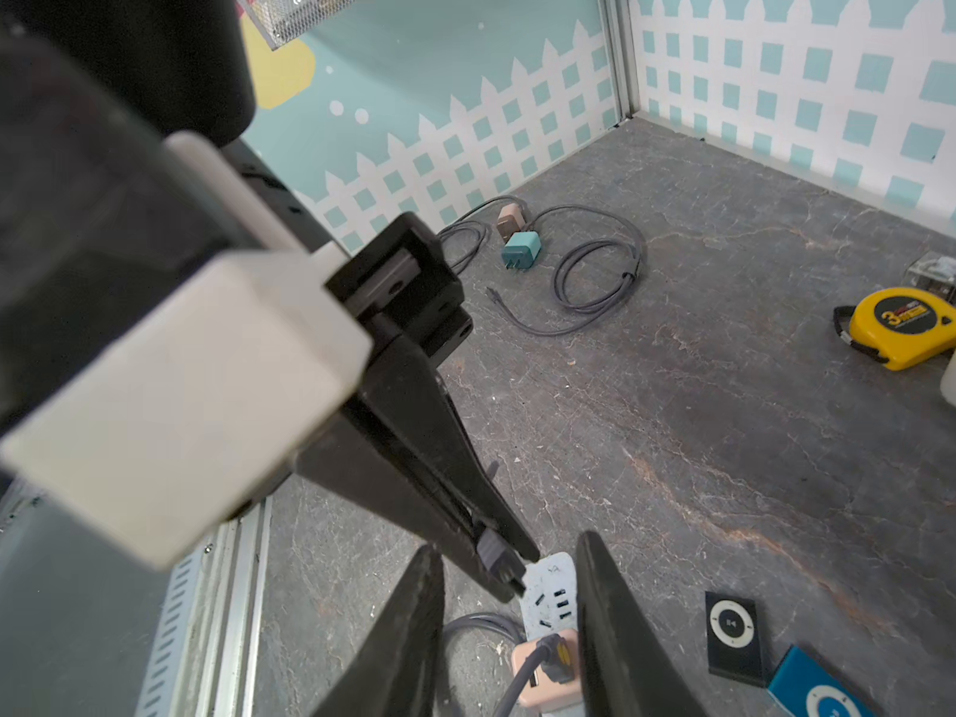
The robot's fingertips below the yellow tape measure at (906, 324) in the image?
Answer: yes
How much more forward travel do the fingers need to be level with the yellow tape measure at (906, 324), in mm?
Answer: 210 mm
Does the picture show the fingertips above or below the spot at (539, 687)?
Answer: above
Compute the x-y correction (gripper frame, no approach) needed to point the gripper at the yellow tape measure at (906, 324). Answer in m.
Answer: 0.296 m right, 0.030 m down
